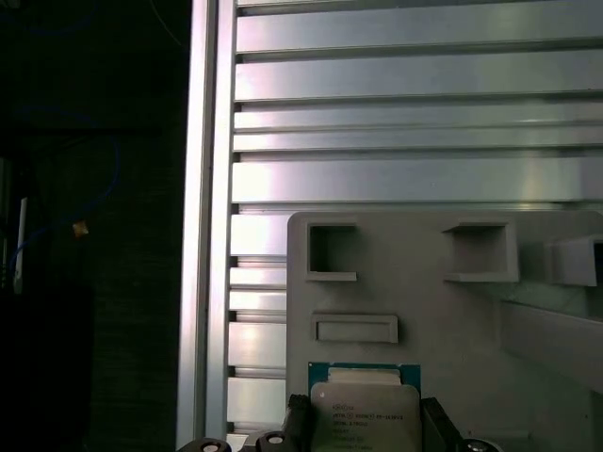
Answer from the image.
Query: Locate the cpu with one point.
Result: (365, 410)
